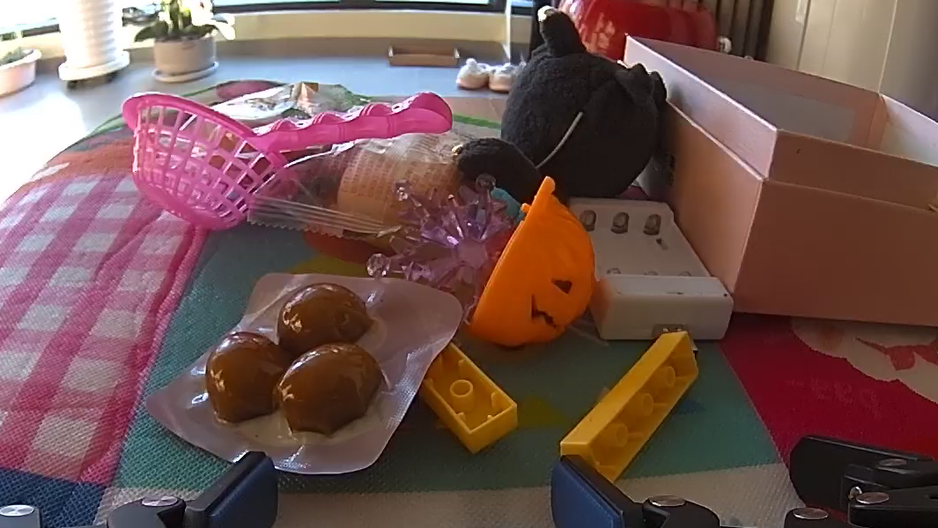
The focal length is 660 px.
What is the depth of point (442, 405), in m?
0.174
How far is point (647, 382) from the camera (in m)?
0.177
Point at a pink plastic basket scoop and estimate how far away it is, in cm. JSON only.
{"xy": [201, 167], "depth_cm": 24.3}
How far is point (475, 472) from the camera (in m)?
0.169
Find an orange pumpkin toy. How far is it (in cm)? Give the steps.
Position in the image: (539, 286)
Endpoints: (510, 346), (575, 219)
Apparent size = sqrt((575 - 510)**2 + (346 - 219)**2) = 143 px
Physical size ~ 4.6 cm
Depth = focal length * physical size / apparent size = 660 * 4.6 / 143 = 21.2 cm
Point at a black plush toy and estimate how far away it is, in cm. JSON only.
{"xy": [578, 119], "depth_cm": 24.5}
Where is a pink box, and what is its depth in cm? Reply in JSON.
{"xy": [823, 198], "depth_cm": 19.3}
